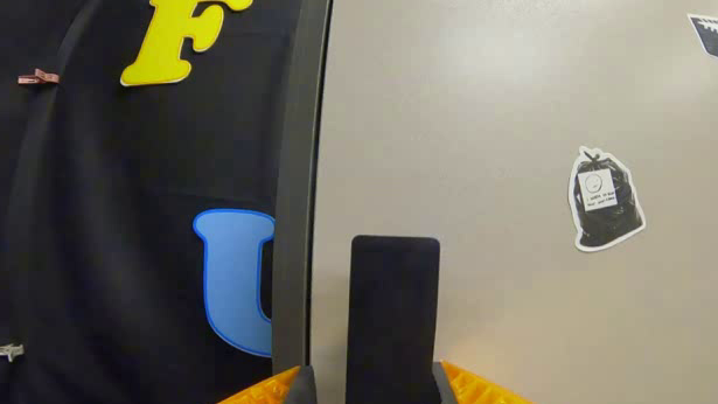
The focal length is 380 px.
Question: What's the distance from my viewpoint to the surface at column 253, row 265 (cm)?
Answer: 62.1 centimeters, roughly.

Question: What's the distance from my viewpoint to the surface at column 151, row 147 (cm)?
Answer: 68.7 centimeters, roughly.

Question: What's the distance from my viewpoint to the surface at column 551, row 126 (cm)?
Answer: 15.9 centimeters, roughly.

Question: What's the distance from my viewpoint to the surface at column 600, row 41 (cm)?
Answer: 16.3 centimeters, roughly.

